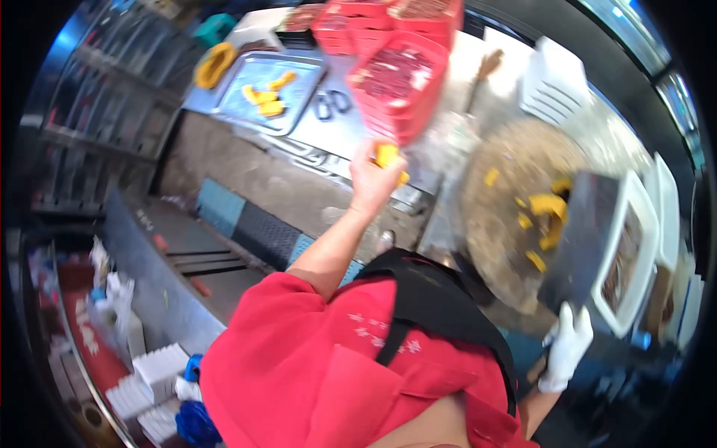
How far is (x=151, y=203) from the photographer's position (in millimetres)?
1453

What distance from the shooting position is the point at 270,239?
136.6 cm

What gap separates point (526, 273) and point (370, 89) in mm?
443

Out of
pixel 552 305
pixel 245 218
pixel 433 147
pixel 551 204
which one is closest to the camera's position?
pixel 552 305

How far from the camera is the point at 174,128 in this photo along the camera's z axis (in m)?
1.410

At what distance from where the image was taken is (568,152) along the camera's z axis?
1.088 feet

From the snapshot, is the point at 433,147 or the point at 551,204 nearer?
the point at 551,204

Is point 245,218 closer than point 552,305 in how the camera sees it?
No

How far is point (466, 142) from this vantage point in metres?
0.430

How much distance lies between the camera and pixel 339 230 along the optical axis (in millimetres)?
345

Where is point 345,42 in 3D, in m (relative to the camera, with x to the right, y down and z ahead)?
(-0.035, -0.464, 0.461)

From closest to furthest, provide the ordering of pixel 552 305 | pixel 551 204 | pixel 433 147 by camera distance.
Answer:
pixel 552 305 → pixel 551 204 → pixel 433 147

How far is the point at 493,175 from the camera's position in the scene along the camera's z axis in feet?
1.214

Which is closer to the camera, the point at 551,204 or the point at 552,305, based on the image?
the point at 552,305

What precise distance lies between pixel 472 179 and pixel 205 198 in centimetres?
175.8

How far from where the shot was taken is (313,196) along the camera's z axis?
132.3 cm

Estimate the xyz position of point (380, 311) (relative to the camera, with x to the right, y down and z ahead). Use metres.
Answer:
(0.022, 0.092, 0.220)

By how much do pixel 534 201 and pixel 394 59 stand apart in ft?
1.228

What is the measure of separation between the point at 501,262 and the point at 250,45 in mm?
985

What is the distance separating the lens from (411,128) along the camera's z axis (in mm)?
416

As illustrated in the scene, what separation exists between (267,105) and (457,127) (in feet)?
1.581

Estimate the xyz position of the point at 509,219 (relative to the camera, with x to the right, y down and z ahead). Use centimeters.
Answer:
(28.1, -0.3, 36.2)

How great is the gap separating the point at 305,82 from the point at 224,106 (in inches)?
11.77
